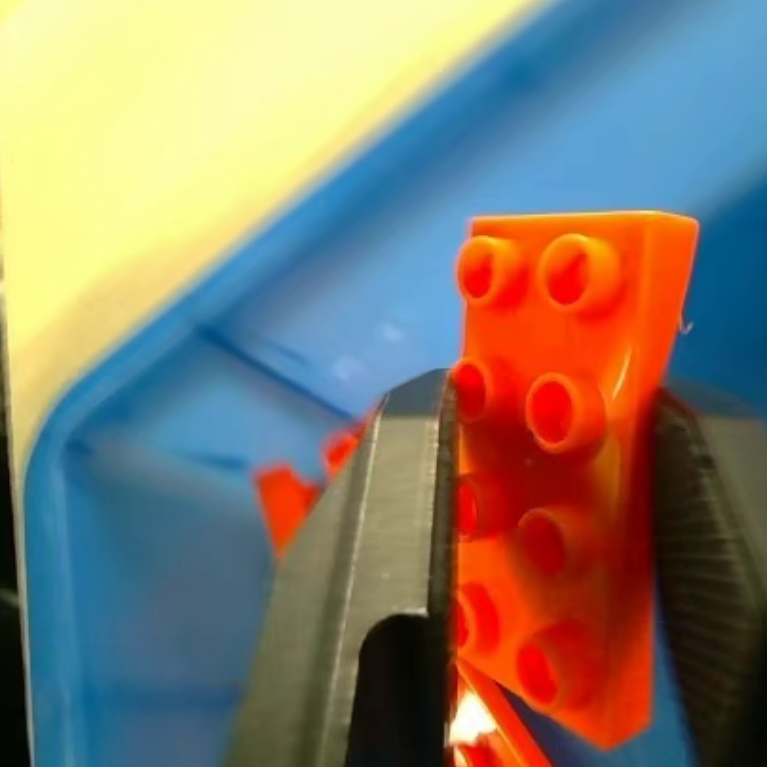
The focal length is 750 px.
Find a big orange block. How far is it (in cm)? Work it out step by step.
Pixel: (570, 297)
Edges: (533, 706), (580, 214)
Apparent size = √((580 − 533)² + (706 − 214)²) = 494 px
True size ≈ 5.9 cm
Depth = focal length × true size / apparent size = 750 × 5.9 / 494 = 9.0 cm
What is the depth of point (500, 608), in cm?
9.4
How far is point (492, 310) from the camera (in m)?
0.097
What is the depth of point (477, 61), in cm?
12.2
